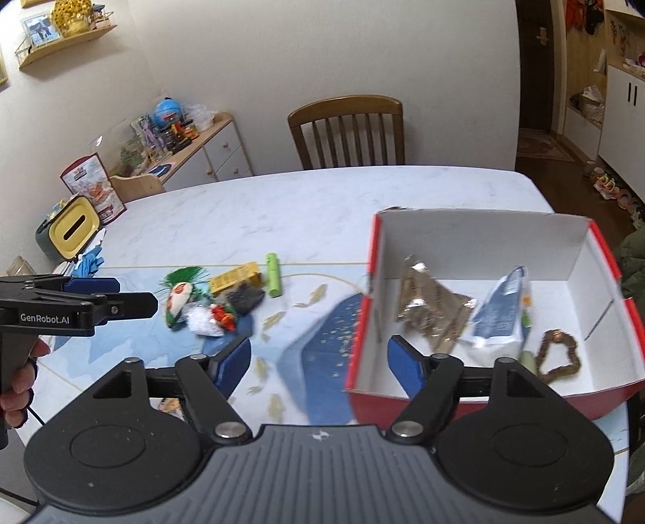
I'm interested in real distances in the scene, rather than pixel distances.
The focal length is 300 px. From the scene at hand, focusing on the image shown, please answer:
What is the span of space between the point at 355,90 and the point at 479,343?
3.752 ft

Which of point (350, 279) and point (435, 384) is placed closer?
point (435, 384)

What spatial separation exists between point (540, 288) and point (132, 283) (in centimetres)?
70.8

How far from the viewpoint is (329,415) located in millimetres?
290

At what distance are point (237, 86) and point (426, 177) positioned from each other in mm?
1020

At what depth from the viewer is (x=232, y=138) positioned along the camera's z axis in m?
1.248

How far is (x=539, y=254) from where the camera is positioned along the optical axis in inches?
12.15

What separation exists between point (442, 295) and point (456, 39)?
111.9cm

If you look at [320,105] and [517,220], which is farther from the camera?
[320,105]

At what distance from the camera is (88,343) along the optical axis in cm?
43.6

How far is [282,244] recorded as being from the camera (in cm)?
50.8

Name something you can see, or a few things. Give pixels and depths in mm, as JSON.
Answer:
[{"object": "green tassel ornament", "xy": [179, 296], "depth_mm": 404}, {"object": "brown foil packet", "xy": [431, 306], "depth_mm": 307}, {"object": "yellow box", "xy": [236, 277], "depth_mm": 427}, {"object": "green tube", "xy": [273, 275], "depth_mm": 437}, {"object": "yellow-lidded container", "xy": [77, 232], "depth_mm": 674}]

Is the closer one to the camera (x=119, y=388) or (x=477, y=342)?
(x=119, y=388)

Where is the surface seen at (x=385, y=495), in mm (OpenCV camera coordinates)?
(11, 37, 38)

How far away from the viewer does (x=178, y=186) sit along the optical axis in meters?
0.913

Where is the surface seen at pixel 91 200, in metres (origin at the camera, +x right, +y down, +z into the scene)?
(-0.705, -0.213, 0.721)

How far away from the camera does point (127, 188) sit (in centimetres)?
83.8

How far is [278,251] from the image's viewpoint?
19.52 inches
